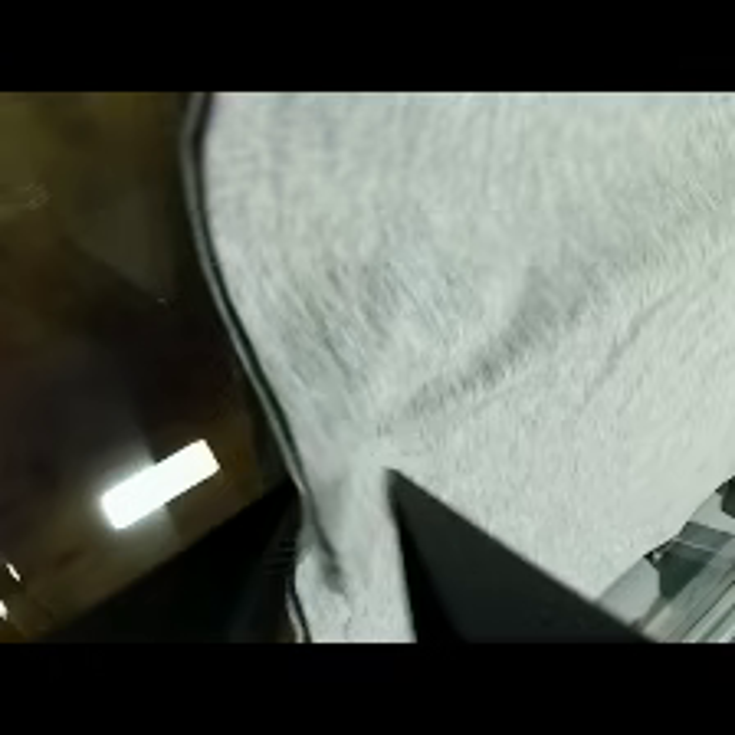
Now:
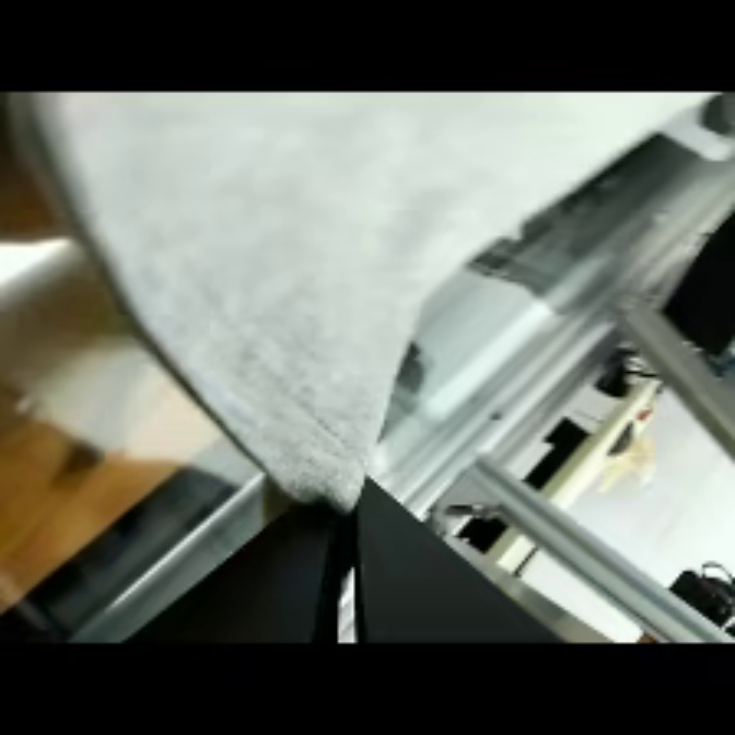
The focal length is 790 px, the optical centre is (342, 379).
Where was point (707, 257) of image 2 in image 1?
out of view
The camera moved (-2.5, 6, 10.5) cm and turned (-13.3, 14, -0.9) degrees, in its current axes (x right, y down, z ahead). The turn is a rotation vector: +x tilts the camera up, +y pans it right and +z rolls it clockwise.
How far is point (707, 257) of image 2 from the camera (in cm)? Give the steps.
In image 1: out of view, so can't triangulate
Depth ≈ 65.7 cm
